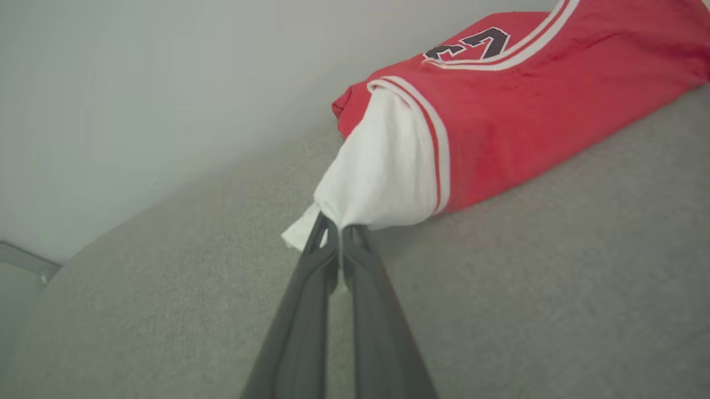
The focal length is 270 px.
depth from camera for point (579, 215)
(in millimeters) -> I'd estimate 166mm.
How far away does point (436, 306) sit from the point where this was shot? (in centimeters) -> Approximately 15.4cm.
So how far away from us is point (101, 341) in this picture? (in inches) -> Point (101, 341) sits about 7.9in away.
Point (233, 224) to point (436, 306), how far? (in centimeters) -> Straight line: 18.2cm.
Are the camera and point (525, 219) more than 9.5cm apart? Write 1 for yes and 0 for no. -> 1
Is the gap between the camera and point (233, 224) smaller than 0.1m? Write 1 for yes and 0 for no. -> 0
